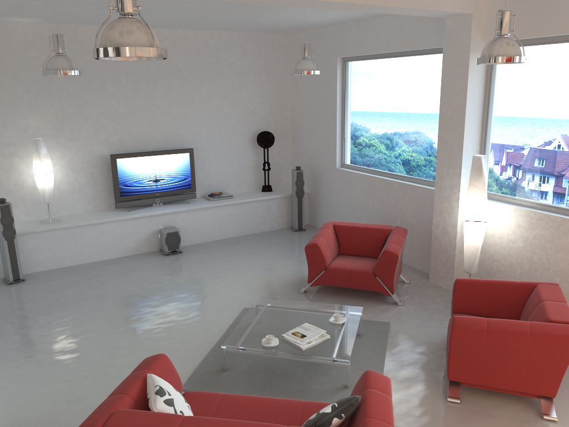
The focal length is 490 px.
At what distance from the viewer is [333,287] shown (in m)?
6.46

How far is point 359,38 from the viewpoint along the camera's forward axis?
743cm

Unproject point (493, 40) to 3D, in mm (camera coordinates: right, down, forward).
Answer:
(1684, -1397, 3977)

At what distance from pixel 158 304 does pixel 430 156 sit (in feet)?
13.3

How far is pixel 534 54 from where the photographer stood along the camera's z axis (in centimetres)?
524

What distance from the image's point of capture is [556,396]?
13.5ft

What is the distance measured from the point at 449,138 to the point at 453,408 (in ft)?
10.6

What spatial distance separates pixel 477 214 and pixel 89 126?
5.82 metres

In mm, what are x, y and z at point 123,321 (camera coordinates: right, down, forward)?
(-1838, 1225, 5612)

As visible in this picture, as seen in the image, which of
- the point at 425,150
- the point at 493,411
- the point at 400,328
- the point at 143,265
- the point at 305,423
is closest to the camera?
the point at 305,423

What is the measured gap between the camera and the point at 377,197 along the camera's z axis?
759 centimetres

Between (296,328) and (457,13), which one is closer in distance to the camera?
(296,328)

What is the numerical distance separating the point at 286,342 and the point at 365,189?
3.88 metres

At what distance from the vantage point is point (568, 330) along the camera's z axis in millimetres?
3749

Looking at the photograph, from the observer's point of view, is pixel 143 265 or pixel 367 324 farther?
pixel 143 265

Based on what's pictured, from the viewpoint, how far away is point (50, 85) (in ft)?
24.0

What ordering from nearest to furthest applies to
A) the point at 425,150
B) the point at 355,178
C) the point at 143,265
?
the point at 425,150 → the point at 143,265 → the point at 355,178

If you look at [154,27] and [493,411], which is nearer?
[493,411]

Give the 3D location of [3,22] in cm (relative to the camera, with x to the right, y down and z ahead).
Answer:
(-392, -266, 687)

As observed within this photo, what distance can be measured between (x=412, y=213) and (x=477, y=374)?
3220mm

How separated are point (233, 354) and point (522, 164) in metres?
3.78

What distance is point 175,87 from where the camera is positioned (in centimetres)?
825

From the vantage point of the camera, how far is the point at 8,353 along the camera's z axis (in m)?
4.95
